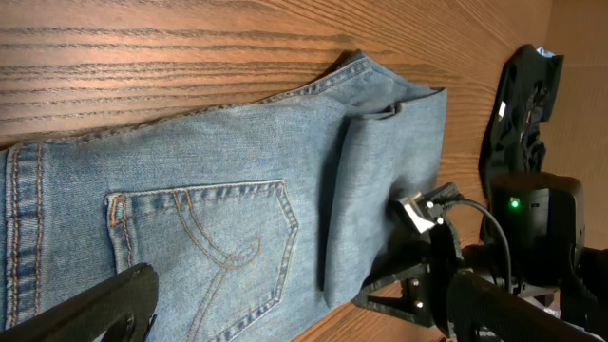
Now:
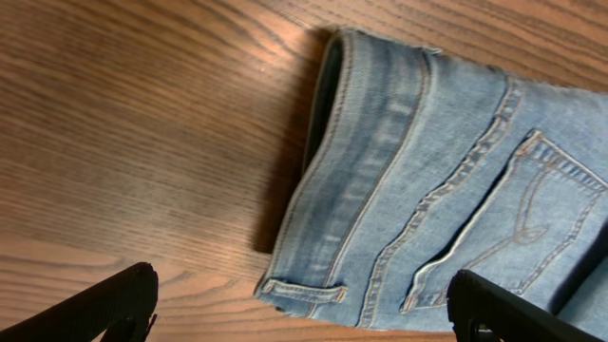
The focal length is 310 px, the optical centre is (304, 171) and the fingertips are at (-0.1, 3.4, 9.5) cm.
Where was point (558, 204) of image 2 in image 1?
[244, 219]
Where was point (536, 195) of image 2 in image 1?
[205, 228]
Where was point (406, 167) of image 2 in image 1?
out of view
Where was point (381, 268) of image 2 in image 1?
out of view
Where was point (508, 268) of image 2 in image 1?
[249, 289]
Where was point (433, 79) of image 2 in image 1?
out of view
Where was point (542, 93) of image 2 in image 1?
[94, 154]
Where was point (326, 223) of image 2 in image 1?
out of view
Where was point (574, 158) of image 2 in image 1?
[205, 184]
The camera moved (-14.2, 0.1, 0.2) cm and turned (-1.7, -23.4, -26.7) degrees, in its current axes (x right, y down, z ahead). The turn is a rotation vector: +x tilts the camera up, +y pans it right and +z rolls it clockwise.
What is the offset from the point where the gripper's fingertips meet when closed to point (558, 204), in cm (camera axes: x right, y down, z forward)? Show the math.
Same point in image 1: (244, 219)
Lens distortion: small
With the camera's turn undone = (244, 219) rotated by (1.7, 23.4, 26.7) degrees = (355, 207)
Parallax in x = 355 - 558 = -203 px
Pixels from centre = 355 - 304 = 51 px
Depth = (focal length · move right - pixels from centre · move ahead) / parallax = (310 · (-14.2) - 51 · 0.2) / (-203) = (-4402 - 10.2) / (-203) = -4412.2 / (-203) = 21.7 cm
Right of the camera ≈ 18.0 cm
Down from the camera ≈ 2.3 cm
Offset = (right, down, depth) - fingertips = (18.0, 2.3, 21.7) - (-0.1, 3.4, 9.5) = (18.1, -1.1, 12.2) cm
If I closed now, would that point be between the fingertips? no
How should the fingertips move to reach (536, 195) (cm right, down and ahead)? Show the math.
Same point in image 1: (205, 228)
Lens distortion: small
With the camera's turn undone = (205, 228) rotated by (1.7, 23.4, 26.7) degrees = (319, 197)
Parallax in x = 319 - 536 = -217 px
Pixels from centre = 319 - 304 = 15 px
Depth = (focal length · move right - pixels from centre · move ahead) / parallax = (310 · (-14.2) - 15 · 0.2) / (-217) = (-4402 - 3) / (-217) = -4405 / (-217) = 20.3 cm
Right of the camera ≈ 15.4 cm
Down from the camera ≈ 1.5 cm
Offset = (right, down, depth) - fingertips = (15.4, 1.5, 20.3) - (-0.1, 3.4, 9.5) = (15.5, -1.9, 10.8) cm
If I closed now, would that point be between the fingertips? no
